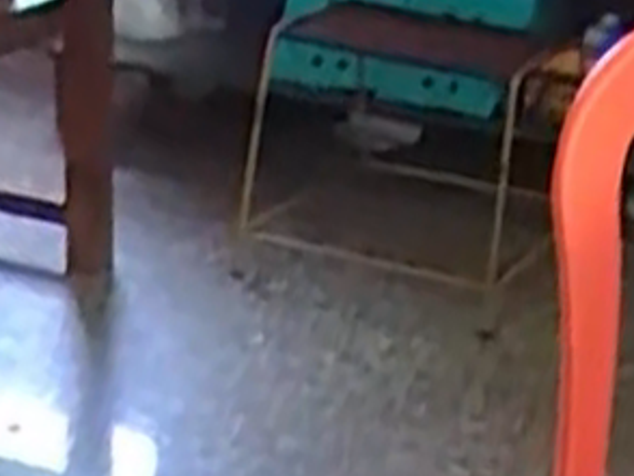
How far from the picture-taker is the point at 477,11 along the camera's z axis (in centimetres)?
228.1

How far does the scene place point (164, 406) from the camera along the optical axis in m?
1.90

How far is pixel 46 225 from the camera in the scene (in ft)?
7.06

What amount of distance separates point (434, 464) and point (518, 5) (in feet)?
2.95

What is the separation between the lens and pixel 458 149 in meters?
2.42

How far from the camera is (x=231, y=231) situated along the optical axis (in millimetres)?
2252

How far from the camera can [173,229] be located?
88.58 inches

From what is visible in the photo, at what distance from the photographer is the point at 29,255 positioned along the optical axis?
2160 millimetres

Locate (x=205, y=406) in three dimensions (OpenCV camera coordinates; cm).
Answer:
(-12.6, 19.1, 188.0)

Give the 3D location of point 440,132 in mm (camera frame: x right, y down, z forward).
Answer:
(187, -159, 2474)

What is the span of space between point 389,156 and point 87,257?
0.56 m

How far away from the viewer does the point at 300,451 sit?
173.0 centimetres

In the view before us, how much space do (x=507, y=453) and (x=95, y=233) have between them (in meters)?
0.71

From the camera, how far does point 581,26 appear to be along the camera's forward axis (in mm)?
2321

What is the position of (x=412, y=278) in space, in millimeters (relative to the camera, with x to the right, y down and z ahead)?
(120, 51, 2053)
